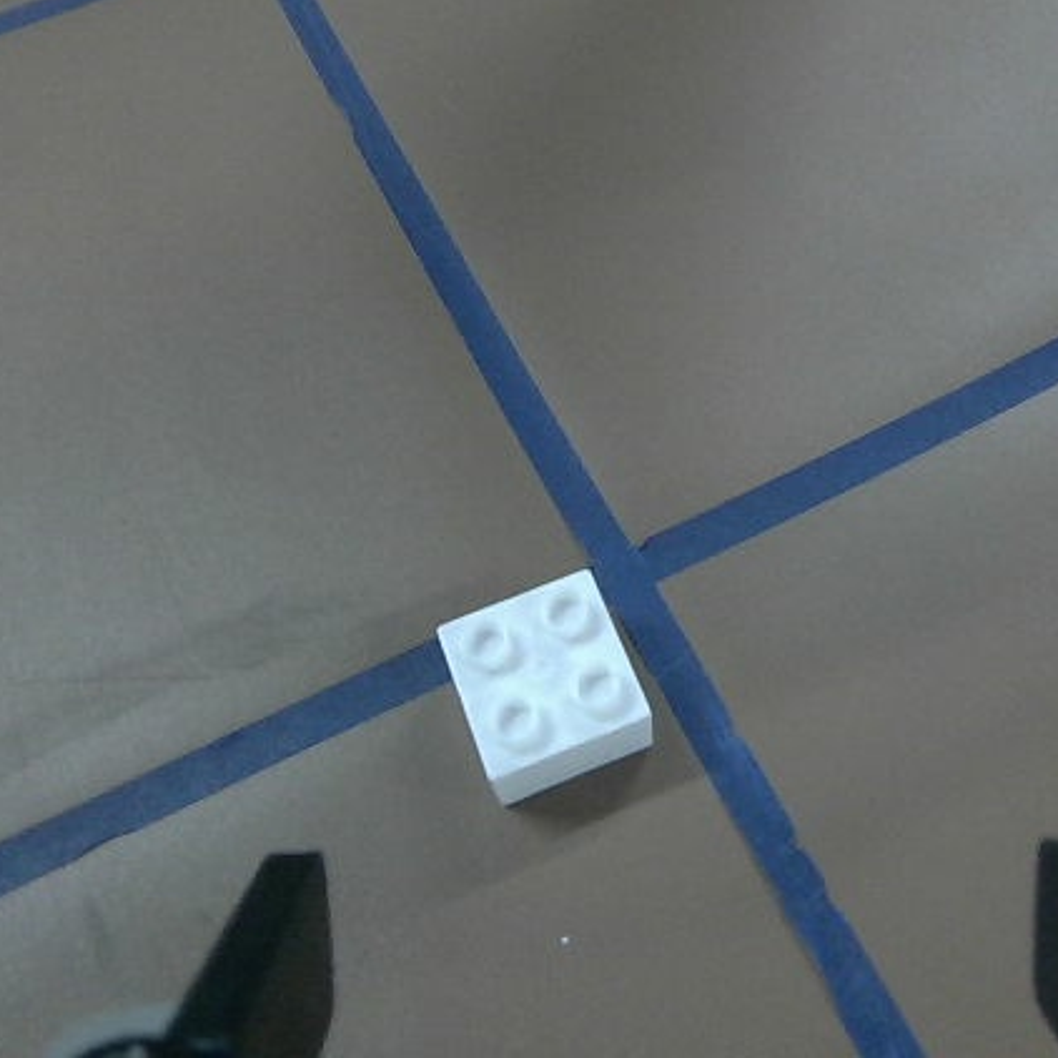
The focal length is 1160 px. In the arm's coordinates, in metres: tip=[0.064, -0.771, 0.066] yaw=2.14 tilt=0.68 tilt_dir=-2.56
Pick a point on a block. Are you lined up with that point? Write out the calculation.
Block: pixel (552, 700)
Where the gripper would land, going straight down: (666, 960)
Error right in the picture ≈ -0.019 m
Error up in the picture ≈ 0.041 m
Picture right, in the arm's axes = (cos(yaw), sin(yaw)) = (cos(2.14), sin(2.14)) = (-0.539, 0.842)
Picture up, in the arm's axes = (-sin(yaw), cos(yaw)) = (-0.842, -0.539)
Move = error right × picture right + error up × picture up = -0.019 × (-0.539, 0.842) + 0.041 × (-0.842, -0.539) = (-0.024, -0.038) m
Goal = tip + move = (0.064, -0.771) + (-0.024, -0.038) = (0.040, -0.809) m
Length of the move = √((-0.024)² + (-0.038)²) = 0.045 m
Lined up (within 0.02 m)? 0.045 ≥ 0.02, so no
